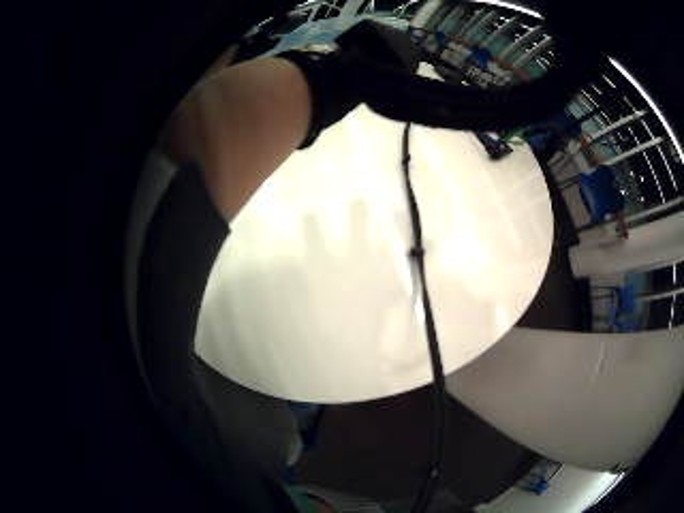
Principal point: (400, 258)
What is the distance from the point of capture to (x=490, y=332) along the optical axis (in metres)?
0.181

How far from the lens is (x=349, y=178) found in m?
0.171

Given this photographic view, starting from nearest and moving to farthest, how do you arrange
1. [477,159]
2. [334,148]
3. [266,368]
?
[266,368]
[334,148]
[477,159]

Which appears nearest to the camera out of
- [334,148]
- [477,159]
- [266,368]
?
[266,368]

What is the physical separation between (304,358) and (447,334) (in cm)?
14.0

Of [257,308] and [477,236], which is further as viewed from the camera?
[477,236]

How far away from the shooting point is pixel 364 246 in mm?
160

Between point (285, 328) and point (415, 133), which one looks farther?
point (415, 133)

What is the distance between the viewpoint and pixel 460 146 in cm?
25.2

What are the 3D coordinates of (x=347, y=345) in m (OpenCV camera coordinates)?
(-0.047, 0.075, 0.136)

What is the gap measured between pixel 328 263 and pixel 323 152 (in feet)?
0.439

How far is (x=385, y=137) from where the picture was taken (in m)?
0.199

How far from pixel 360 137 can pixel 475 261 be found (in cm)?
21.4

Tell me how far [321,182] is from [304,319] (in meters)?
0.135

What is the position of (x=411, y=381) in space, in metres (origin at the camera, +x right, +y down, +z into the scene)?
(0.010, 0.120, 0.144)

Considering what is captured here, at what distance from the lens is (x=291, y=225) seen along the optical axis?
14.3 cm

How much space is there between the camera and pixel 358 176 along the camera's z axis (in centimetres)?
17.5

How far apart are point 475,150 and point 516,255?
202mm

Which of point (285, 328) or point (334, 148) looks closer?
point (285, 328)

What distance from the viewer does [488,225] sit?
0.721 feet

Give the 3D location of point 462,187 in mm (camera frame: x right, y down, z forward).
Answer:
(86, -100, 222)

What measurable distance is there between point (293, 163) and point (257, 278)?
13.0 cm

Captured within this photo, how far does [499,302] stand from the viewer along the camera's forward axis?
196 millimetres
